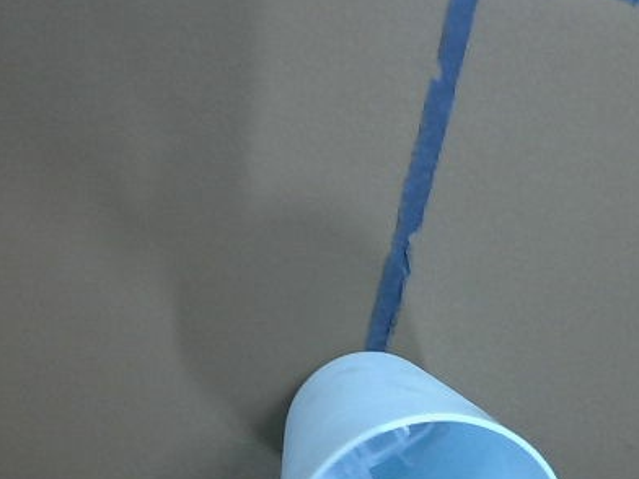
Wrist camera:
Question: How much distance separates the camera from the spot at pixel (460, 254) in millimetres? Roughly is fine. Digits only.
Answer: 270

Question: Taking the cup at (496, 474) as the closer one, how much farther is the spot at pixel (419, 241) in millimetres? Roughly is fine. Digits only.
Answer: 36

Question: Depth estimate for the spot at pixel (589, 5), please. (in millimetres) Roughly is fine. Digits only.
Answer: 260

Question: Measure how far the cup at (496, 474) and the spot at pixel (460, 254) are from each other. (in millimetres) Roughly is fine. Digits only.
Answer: 77

